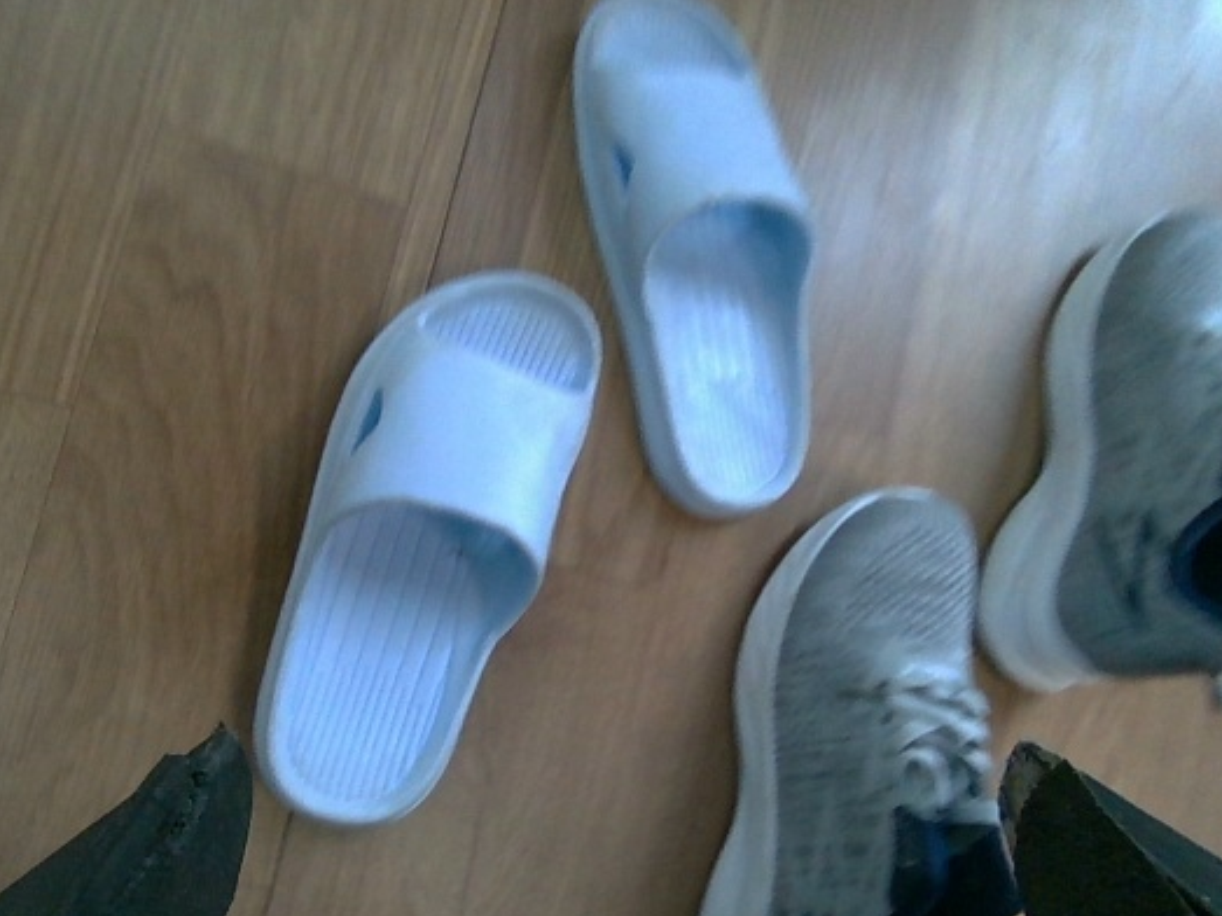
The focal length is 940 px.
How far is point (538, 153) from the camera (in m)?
0.402
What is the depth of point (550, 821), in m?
0.403
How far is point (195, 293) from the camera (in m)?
0.362
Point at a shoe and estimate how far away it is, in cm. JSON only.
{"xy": [1127, 561], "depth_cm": 39.9}
